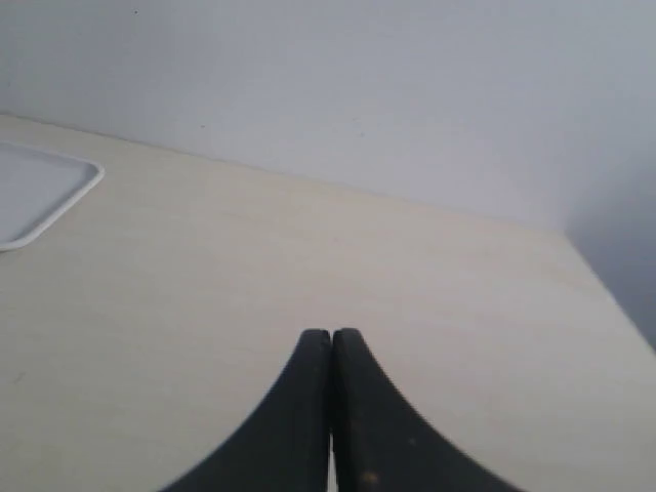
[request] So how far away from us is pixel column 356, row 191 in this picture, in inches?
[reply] 27.8 in
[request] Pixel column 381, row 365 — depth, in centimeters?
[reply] 42.5 cm
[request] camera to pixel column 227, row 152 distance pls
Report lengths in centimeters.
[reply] 68.2 cm
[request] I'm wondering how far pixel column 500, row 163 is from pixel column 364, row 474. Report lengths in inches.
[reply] 26.3 in
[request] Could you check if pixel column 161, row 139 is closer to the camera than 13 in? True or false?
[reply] false
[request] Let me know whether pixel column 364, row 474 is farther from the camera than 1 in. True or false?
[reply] true
